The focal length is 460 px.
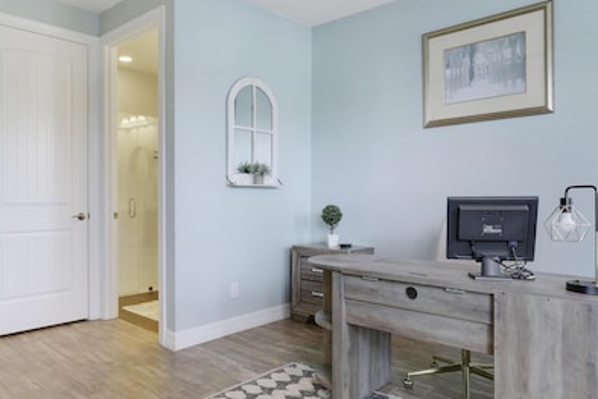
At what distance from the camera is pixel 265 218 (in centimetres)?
402

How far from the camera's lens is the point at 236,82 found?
373cm

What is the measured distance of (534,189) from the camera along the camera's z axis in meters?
3.29

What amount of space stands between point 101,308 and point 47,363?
41.6 inches

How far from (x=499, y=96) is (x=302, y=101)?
172cm

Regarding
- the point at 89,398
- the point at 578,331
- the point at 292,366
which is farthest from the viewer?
the point at 292,366

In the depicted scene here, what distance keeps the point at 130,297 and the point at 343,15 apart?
3.57m

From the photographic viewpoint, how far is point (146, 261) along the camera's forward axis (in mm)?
5191

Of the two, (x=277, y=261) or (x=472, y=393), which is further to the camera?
(x=277, y=261)

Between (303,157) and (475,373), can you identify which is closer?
(475,373)

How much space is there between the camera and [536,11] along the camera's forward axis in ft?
10.7

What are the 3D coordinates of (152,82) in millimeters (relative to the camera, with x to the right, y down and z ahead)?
(-1748, -1382, 5348)

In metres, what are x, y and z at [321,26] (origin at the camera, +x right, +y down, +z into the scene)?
(0.20, -1.64, 4.46)

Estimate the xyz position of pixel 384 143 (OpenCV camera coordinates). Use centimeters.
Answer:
(70, -47, 403)

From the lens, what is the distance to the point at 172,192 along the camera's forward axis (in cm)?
326

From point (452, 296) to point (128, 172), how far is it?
13.2ft

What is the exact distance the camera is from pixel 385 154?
4019 millimetres

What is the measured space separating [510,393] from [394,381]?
102 centimetres

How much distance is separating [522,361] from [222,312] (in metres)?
2.29

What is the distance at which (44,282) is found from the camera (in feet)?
11.8

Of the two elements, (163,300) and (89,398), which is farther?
(163,300)

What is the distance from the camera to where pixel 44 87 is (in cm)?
358

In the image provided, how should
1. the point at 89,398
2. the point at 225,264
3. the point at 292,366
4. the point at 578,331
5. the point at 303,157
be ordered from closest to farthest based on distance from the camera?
1. the point at 578,331
2. the point at 89,398
3. the point at 292,366
4. the point at 225,264
5. the point at 303,157
